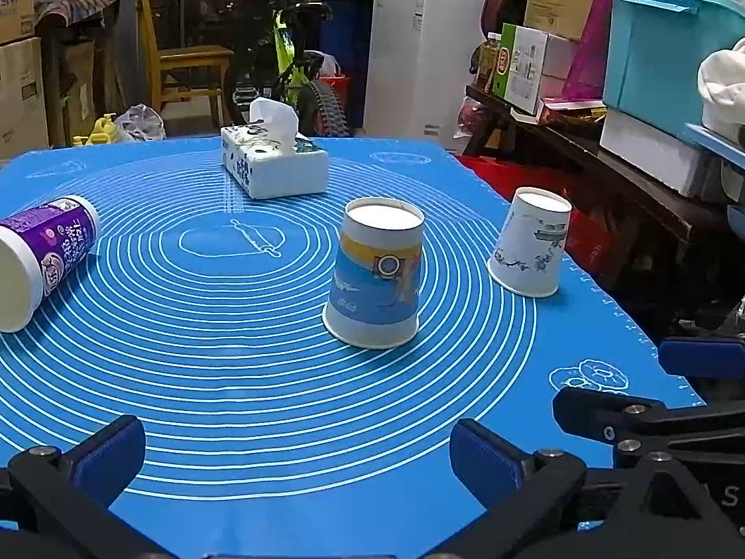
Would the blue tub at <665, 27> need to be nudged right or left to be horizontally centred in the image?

left

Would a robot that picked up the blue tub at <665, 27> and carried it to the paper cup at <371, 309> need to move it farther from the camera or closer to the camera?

closer

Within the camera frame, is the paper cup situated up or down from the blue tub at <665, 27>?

down

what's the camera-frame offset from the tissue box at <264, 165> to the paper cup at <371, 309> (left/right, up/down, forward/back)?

right by 8.1 centimetres, down by 14.4 centimetres, back by 18.5 centimetres

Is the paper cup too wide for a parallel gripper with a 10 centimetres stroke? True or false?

false

